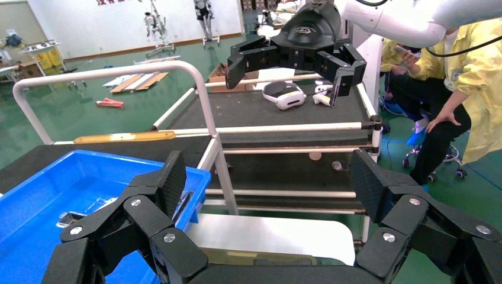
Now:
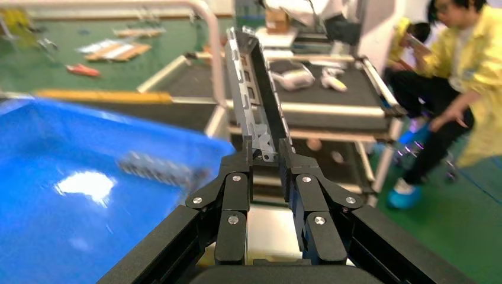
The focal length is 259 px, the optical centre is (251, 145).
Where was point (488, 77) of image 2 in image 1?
[472, 78]
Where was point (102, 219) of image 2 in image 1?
hidden
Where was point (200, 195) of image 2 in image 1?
on the gripper
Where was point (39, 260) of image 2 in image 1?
hidden
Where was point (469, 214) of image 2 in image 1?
[477, 210]
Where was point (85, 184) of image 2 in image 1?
hidden
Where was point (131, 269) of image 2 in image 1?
on the gripper
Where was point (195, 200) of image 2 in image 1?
on the gripper
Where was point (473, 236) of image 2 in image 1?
hidden
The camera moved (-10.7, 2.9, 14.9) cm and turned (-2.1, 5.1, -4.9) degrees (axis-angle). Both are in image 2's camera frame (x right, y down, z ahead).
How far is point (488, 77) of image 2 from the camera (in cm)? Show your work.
In image 1: (472, 78)
Lens distortion: small
Without the rotation = (472, 78) rotated by (2.1, -5.1, 4.9) degrees = (441, 90)
Shift in x = 441 - 488 = -47 px
Pixels from centre = 441 - 251 = 190 px
Depth = (focal length * move right - pixels from centre * move ahead) / shift = (259 * (-10.7) - 190 * 14.9) / (-47) = (-2771.3 - 2831) / (-47) = -5602.3 / (-47) = 119.2 cm
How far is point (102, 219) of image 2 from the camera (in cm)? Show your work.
In image 1: hidden, so can't triangulate
Depth by eye ≈ 30.9 cm
